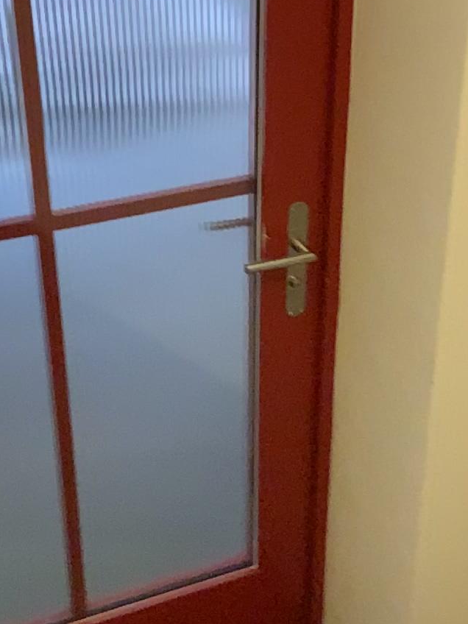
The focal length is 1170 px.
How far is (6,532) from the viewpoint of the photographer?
9.55 ft

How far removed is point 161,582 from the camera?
8.05 ft

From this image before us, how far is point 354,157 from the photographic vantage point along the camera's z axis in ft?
6.19

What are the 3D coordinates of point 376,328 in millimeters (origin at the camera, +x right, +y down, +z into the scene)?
(241, 28, 1991)

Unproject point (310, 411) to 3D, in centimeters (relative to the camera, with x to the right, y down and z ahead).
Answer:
(15, 19, 227)

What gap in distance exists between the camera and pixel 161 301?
3.43 m

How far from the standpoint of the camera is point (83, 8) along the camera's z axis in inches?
122

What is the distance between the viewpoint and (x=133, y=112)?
128 inches

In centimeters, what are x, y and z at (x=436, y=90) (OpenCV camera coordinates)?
(30, -32, 171)

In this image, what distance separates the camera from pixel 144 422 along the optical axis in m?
3.28

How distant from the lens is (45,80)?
3.31 meters

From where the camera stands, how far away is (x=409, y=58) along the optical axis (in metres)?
1.74
